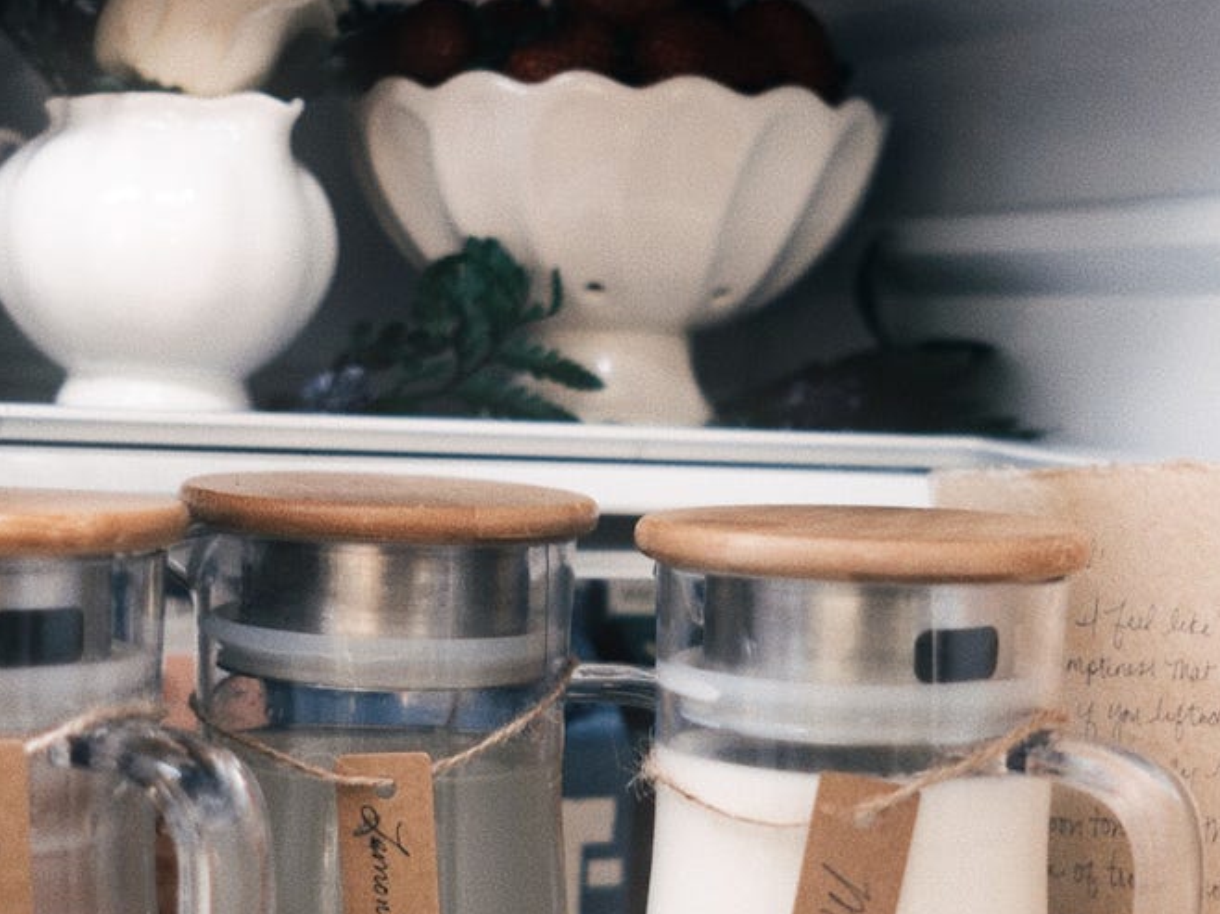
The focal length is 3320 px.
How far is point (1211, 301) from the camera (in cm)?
96.2
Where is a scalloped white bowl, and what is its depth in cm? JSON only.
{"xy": [622, 204], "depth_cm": 95.7}
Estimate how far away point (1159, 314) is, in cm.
98.6
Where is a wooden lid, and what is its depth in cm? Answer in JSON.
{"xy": [859, 542], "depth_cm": 69.9}
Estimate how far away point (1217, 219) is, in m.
0.948
